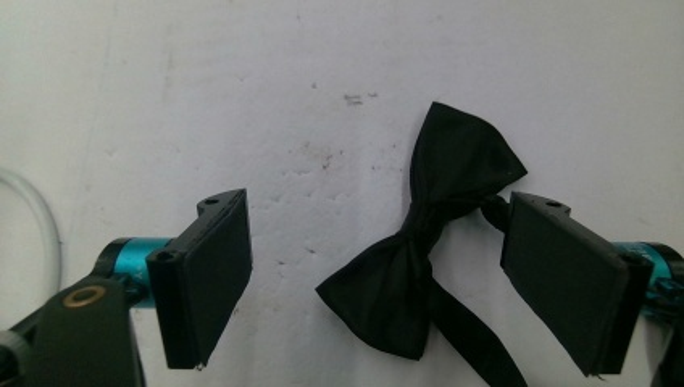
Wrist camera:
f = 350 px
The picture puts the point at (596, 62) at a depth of 158 mm.
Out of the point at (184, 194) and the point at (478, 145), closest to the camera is the point at (478, 145).
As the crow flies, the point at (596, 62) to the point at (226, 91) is 176 mm.
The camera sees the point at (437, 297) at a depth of 131 mm.
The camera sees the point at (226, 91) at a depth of 178 mm.
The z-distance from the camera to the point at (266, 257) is 155 mm.
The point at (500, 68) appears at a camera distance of 163 mm.
